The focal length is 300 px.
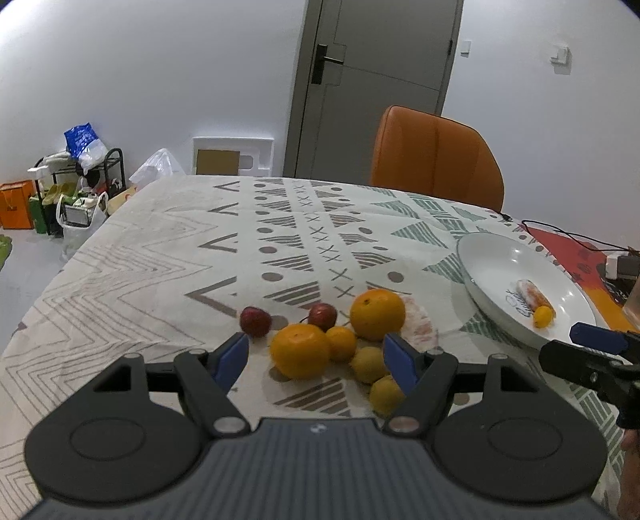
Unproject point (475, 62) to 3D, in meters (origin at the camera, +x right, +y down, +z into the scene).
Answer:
(0.842, -1.091, 1.135)

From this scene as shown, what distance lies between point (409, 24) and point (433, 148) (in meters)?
1.126

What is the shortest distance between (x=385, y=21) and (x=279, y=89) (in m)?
0.727

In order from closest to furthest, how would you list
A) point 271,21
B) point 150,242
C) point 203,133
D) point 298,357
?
point 298,357 → point 150,242 → point 271,21 → point 203,133

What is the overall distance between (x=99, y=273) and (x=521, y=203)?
1337mm

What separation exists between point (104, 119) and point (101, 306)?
1.753 m

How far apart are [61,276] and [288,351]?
24.4cm

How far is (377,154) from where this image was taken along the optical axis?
656 millimetres

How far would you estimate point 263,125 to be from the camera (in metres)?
1.478

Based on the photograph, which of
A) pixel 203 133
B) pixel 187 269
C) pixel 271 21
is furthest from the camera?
pixel 203 133

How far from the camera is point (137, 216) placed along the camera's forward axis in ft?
1.073

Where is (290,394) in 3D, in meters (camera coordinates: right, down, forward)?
(-0.017, 0.081, 0.178)

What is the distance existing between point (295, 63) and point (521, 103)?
44.32 inches

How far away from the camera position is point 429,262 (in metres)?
0.329

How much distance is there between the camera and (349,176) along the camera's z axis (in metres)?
1.704

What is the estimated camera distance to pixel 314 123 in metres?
1.504

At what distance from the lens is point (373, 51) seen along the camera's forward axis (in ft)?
4.225

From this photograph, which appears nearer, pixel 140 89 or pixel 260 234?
pixel 260 234

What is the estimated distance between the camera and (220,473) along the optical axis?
0.137 ft

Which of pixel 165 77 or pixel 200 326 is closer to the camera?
pixel 200 326

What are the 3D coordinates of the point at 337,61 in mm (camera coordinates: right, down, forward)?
(107, -1098, 1309)

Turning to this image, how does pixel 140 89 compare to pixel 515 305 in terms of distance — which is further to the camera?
pixel 140 89

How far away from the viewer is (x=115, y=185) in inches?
55.14
